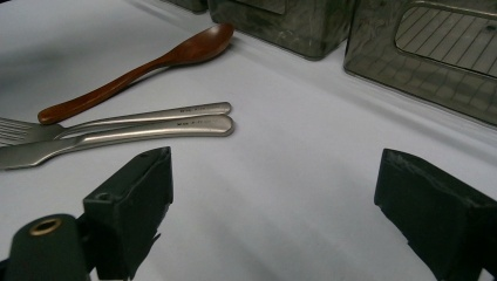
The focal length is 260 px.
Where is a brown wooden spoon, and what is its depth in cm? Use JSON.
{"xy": [205, 45], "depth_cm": 23.1}
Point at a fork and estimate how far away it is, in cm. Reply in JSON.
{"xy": [19, 131], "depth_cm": 19.6}
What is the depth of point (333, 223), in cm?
13.0
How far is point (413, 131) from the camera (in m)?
0.16
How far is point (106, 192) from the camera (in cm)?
6.3
